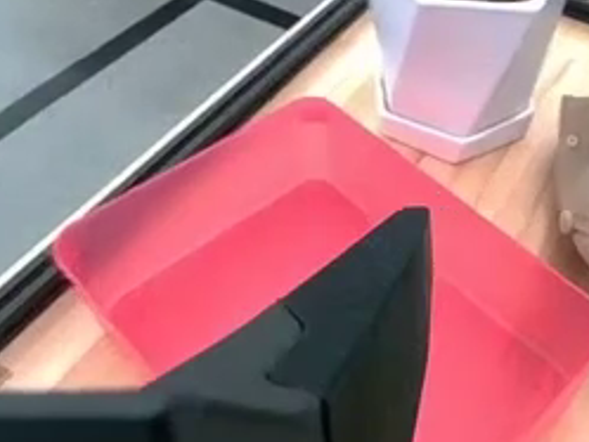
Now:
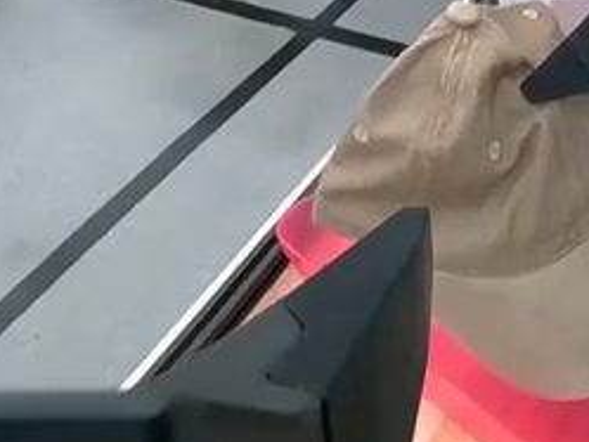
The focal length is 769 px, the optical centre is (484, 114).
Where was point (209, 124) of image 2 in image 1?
[74, 76]
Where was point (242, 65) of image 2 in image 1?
[120, 16]
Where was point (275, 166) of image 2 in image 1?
[141, 131]
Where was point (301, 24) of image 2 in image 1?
out of view
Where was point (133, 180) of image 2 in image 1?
out of view
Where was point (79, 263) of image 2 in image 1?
out of view
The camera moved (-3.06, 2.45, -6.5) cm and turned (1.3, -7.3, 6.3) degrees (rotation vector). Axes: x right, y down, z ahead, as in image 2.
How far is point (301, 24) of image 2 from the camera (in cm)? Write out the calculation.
In image 1: out of view, so can't triangulate
Depth: about 250.8 cm
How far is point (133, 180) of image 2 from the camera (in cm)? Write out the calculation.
In image 1: out of view, so can't triangulate
Depth: about 199.6 cm
